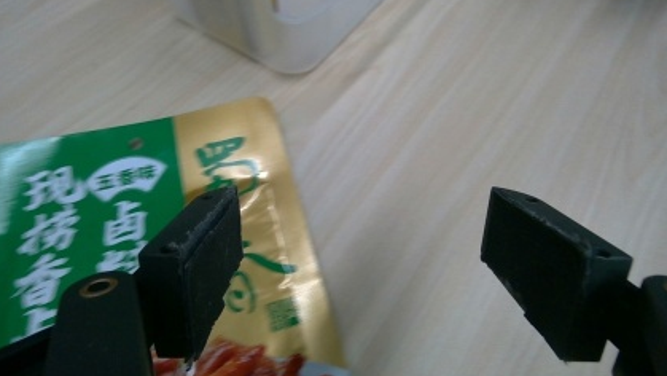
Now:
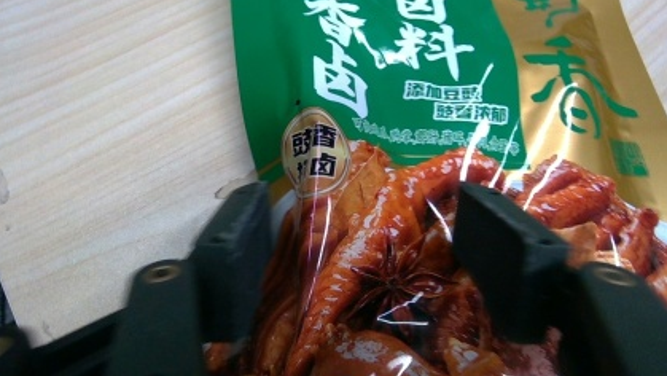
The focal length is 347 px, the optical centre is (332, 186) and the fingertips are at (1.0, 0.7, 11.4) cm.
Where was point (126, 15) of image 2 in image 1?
out of view
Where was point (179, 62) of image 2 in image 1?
out of view
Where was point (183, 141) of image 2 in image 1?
out of view
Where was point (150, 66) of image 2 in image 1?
out of view
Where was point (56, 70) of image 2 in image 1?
out of view
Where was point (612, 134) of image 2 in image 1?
[271, 298]
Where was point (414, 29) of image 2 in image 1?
[114, 255]
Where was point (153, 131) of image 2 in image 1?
out of view
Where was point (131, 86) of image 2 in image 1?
out of view
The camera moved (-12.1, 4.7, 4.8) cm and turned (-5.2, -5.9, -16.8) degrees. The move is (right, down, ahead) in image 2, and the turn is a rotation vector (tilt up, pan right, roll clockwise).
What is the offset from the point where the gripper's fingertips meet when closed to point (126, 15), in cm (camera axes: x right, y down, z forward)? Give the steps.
Same point in image 1: out of view, so can't triangulate
Estimated depth: about 14.2 cm
Right of the camera: about -8.6 cm
Down from the camera: about -7.1 cm
From the fingertips = (right, down, depth) - fingertips = (-8.6, -7.1, 14.2) - (1.0, 0.7, 11.4) = (-9.6, -7.8, 2.8) cm
Would the fingertips close on that exact spot? no
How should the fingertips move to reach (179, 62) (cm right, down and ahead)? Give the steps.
Same point in image 1: out of view, so can't triangulate
Estimated depth: about 13.4 cm
Right of the camera = (x - centre x) * depth / focal length = (179 - 332) * 13.4 / 347 = -5.9 cm
Down from the camera = (y - centre y) * depth / focal length = (62 - 186) * 13.4 / 347 = -4.8 cm
From the fingertips = (right, down, depth) - fingertips = (-5.9, -4.8, 13.4) - (1.0, 0.7, 11.4) = (-6.9, -5.5, 2.0) cm
Would the fingertips close on that exact spot? no
